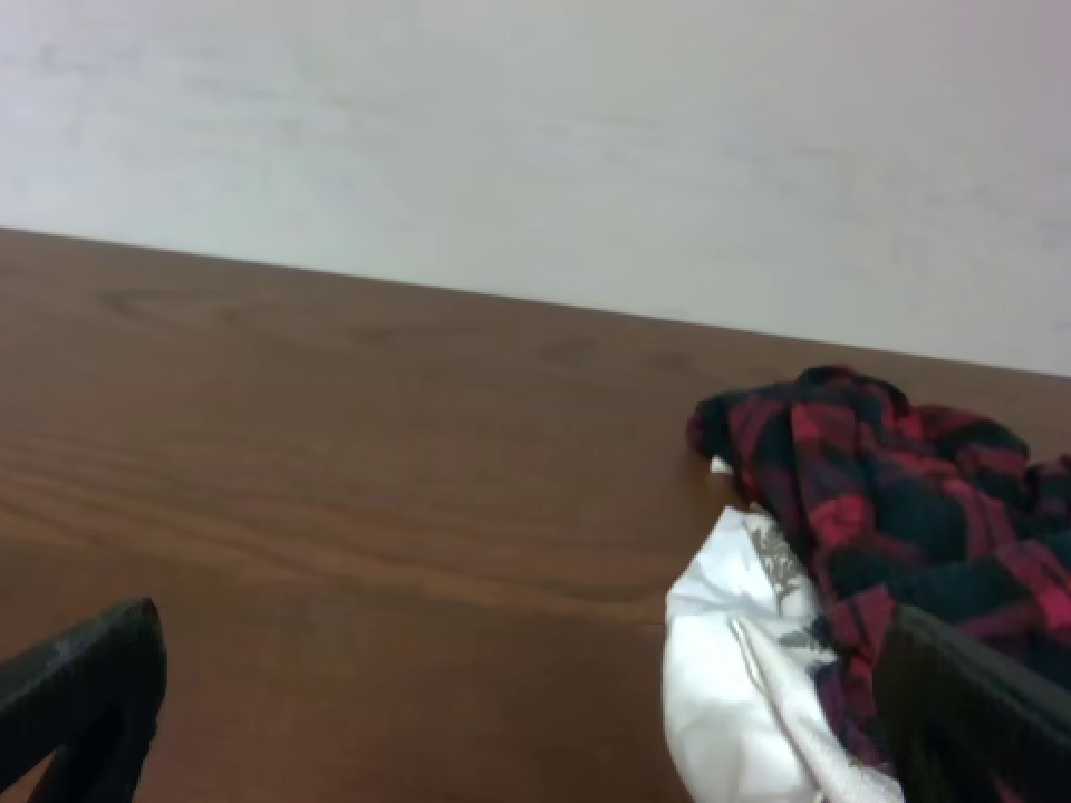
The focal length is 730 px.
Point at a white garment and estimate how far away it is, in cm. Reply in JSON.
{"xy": [755, 748], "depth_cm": 25.6}
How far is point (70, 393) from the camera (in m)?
0.426
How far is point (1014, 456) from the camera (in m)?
0.357
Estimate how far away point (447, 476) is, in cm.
39.9
